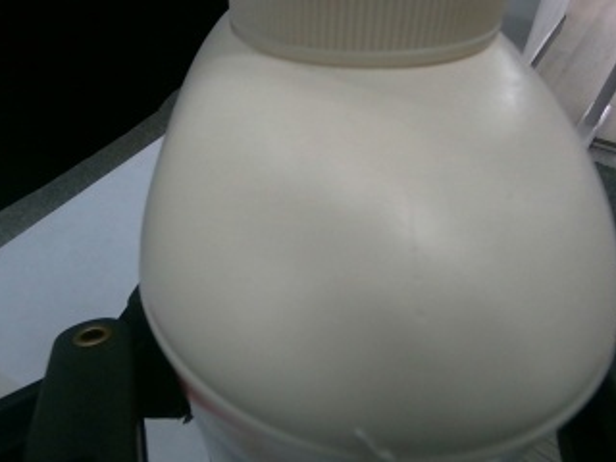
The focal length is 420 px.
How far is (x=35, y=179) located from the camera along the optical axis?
4.427ft

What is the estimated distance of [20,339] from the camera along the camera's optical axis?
342mm

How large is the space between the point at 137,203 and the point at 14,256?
5.09 inches

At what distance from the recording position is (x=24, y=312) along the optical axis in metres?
0.360

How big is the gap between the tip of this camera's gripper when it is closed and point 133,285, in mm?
311

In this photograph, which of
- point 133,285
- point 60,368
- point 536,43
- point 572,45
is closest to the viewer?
point 60,368

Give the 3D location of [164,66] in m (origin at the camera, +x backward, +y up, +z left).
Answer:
(-1.506, 0.604, 0.526)

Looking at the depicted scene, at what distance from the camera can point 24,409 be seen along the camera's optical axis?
0.239 feet

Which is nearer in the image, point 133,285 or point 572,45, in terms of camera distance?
point 133,285

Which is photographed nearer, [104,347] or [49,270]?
[104,347]

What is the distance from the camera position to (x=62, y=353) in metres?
0.069

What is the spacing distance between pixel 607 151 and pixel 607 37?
800mm

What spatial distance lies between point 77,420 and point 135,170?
468 mm

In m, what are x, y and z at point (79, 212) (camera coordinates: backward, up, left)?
(-0.440, 0.020, 0.247)

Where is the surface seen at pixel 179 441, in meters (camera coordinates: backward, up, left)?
(-0.286, -0.147, 0.089)

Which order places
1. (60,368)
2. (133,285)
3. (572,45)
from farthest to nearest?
(572,45) → (133,285) → (60,368)

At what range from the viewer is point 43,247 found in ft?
1.343

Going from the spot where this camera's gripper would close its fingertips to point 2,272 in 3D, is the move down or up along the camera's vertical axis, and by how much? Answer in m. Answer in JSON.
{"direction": "down", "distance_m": 0.032}

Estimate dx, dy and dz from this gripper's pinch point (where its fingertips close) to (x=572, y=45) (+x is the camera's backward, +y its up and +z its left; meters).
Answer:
(-1.730, 0.813, -1.139)

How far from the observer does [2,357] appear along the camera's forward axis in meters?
0.333

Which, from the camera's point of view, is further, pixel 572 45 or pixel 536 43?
pixel 572 45

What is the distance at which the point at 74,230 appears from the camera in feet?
1.389

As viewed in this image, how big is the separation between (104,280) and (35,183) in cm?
123.4

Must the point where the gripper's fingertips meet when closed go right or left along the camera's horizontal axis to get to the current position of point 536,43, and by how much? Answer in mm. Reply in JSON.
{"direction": "right", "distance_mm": 832}

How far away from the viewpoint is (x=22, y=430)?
7.3 cm

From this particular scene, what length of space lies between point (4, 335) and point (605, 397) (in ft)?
1.377
